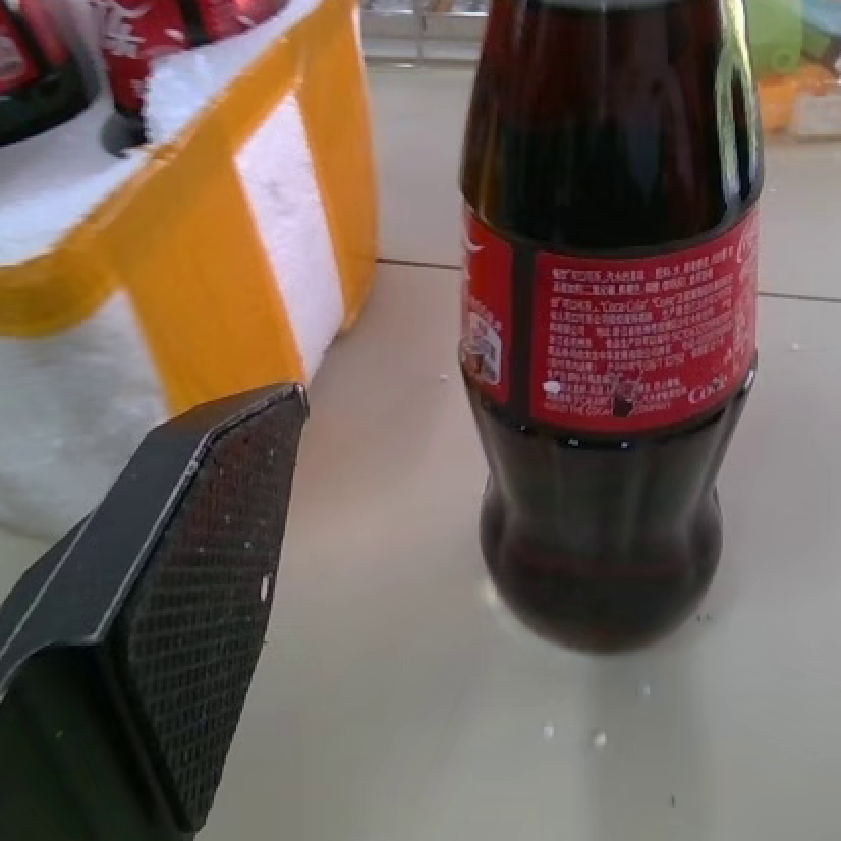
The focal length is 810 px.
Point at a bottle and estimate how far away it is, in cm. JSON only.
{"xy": [609, 184], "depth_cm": 10.9}
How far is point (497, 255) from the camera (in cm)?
12.2
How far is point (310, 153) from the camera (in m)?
0.218
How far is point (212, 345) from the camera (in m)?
0.181
